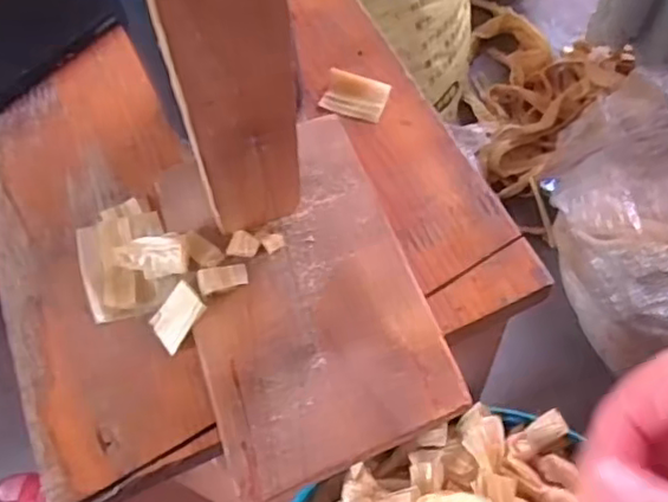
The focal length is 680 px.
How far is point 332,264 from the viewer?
0.31 m

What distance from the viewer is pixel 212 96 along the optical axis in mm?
230

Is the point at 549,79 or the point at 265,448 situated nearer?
the point at 265,448

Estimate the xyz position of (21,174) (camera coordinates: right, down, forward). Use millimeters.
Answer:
(-165, -40, 369)

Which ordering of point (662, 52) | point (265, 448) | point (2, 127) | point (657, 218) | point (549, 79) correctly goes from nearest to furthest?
point (265, 448), point (2, 127), point (657, 218), point (662, 52), point (549, 79)

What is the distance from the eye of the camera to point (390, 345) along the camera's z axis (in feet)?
0.96

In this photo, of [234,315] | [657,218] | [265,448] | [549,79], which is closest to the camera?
[265,448]

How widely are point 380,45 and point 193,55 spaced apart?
0.665ft

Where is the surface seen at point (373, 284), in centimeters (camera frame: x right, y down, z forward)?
(1.8, 1.5, 30.7)

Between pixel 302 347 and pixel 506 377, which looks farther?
pixel 506 377

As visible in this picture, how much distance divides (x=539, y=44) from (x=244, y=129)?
2.533 ft

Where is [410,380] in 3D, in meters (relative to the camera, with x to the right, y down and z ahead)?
(0.032, 0.054, 0.284)

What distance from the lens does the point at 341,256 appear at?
0.32 meters

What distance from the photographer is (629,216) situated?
1.969 feet

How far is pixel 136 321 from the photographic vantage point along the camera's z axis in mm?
321

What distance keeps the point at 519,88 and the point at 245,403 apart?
0.70 metres

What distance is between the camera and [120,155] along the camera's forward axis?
1.208 ft

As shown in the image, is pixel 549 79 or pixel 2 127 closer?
pixel 2 127

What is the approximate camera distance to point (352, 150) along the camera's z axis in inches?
13.71

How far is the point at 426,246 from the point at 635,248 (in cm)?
33.5

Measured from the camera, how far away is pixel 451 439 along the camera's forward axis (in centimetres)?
44.3

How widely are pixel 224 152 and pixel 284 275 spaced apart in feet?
0.24

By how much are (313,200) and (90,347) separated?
123mm
